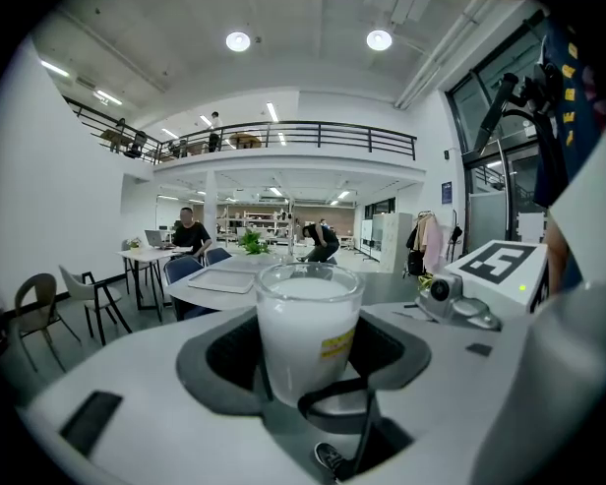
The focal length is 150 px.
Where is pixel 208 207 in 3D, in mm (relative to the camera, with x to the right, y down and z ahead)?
(-2371, -863, 3287)

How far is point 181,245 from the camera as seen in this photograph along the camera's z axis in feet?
6.22

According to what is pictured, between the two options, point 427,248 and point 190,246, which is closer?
point 190,246

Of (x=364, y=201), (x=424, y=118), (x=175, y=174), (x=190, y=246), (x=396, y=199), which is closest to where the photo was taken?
(x=190, y=246)

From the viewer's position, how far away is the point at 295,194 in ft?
18.91

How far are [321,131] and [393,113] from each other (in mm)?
2320

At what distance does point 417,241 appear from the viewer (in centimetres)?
265.6

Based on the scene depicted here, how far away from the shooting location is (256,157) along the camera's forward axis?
3102mm

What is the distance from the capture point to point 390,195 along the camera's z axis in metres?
4.61

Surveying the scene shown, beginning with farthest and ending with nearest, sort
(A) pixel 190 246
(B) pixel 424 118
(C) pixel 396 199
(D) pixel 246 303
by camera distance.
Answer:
(C) pixel 396 199, (B) pixel 424 118, (A) pixel 190 246, (D) pixel 246 303

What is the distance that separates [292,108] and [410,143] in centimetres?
432.8

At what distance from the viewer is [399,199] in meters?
4.13

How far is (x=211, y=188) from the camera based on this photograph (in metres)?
3.24

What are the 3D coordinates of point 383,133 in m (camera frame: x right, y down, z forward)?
(2.111, -2.871, 3.048)

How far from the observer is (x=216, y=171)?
326.0 cm

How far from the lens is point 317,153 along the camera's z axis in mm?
2961

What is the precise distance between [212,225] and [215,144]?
2.32 meters

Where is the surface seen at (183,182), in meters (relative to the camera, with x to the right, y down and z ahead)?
(-4.682, -2.288, 4.634)

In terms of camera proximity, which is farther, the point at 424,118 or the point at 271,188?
the point at 271,188

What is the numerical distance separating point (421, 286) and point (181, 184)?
7.99 m

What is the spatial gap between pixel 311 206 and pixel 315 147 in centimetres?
329.5

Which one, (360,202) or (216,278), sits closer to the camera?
(216,278)

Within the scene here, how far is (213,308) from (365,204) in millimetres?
6598
